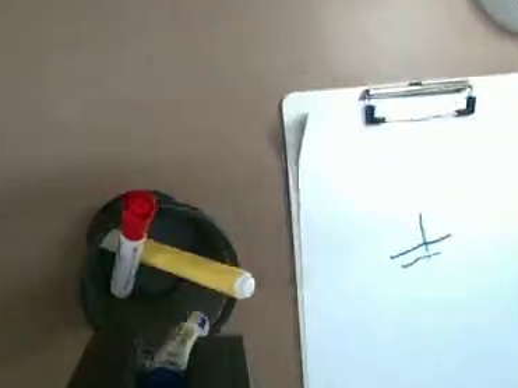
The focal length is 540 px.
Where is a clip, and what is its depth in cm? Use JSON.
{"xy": [418, 103], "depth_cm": 42.0}
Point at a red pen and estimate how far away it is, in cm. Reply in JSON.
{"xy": [131, 235], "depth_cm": 27.8}
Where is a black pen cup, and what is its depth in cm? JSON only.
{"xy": [168, 297], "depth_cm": 39.3}
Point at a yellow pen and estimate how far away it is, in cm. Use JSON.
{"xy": [191, 267], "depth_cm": 31.1}
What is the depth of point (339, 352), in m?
0.434
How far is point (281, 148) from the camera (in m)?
0.406
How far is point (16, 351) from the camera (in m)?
0.382
